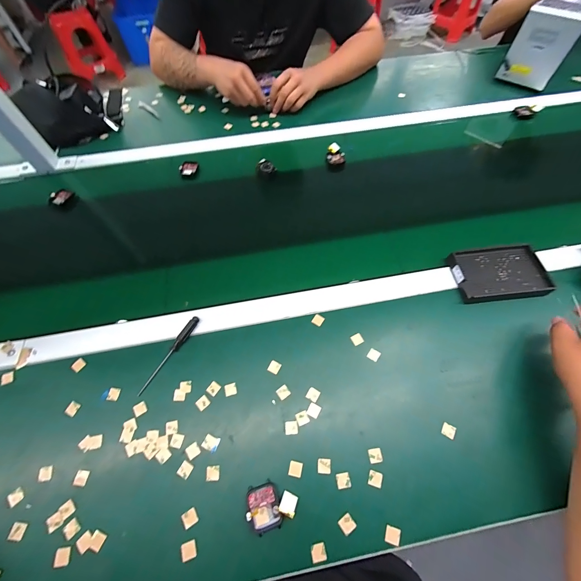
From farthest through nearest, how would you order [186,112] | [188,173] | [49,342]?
1. [186,112]
2. [188,173]
3. [49,342]

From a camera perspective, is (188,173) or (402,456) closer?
(402,456)

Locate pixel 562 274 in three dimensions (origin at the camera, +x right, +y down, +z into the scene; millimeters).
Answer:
(466, -27, 472)

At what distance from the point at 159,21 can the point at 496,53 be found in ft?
3.020

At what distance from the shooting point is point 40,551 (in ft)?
1.041

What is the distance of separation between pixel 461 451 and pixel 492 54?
102.0 cm

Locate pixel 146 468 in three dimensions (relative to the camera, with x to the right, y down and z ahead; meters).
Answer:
(-0.185, 0.228, 0.354)

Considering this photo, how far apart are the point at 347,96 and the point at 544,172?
0.931 metres

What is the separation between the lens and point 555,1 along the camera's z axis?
2.182 feet

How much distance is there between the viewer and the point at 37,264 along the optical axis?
42.45 inches

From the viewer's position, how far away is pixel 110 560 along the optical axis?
0.315m

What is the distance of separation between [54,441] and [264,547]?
0.996 ft

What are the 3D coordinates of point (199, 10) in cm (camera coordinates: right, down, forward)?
(-23.7, -73.2, 72.2)

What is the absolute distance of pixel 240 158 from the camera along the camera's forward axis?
0.649 m

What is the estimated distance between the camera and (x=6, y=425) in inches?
15.00

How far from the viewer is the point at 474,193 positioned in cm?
119.7

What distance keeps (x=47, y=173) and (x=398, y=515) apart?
2.934 feet

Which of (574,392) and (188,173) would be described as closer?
(574,392)

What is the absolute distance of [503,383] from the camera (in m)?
0.394

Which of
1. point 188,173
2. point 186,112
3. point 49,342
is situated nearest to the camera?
point 49,342

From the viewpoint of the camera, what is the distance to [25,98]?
0.604m

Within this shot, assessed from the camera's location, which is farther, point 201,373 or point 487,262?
point 487,262

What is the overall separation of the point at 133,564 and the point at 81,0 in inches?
116.58
